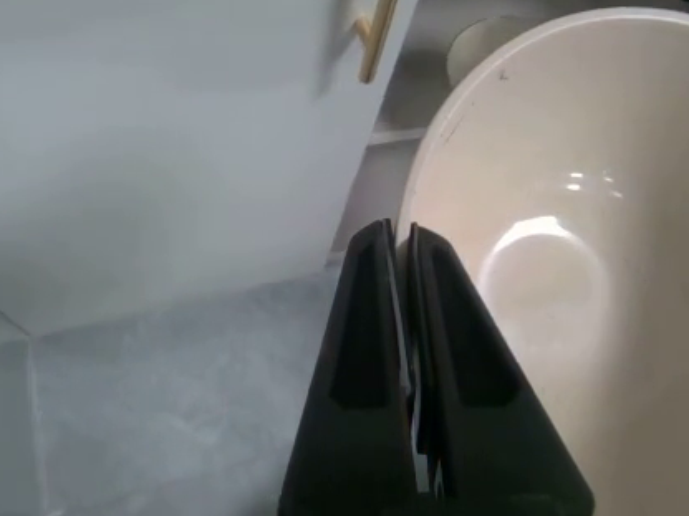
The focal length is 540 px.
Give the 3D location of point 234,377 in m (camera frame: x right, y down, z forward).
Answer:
(-0.160, 0.175, 0.788)

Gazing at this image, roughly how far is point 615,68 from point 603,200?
0.045m

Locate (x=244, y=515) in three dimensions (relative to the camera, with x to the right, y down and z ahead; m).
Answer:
(-0.138, 0.356, 0.741)

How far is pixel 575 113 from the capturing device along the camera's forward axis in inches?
6.22

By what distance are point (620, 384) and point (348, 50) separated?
0.921 feet

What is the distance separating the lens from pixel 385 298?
0.309 ft

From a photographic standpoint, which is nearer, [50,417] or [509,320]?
[509,320]

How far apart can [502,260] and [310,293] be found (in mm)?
684

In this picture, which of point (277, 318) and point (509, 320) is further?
point (277, 318)

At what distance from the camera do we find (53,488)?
69.9cm

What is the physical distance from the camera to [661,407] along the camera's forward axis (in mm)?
167

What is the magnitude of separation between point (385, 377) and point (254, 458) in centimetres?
74.6

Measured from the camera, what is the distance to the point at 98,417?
0.736 m

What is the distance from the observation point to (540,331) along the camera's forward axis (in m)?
0.174

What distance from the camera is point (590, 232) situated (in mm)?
179

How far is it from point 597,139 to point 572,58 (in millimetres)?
33

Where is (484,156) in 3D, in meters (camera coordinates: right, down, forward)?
(0.040, -0.029, 0.154)

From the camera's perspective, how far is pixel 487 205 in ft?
0.542

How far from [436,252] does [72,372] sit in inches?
30.16

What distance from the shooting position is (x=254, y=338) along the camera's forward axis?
811mm
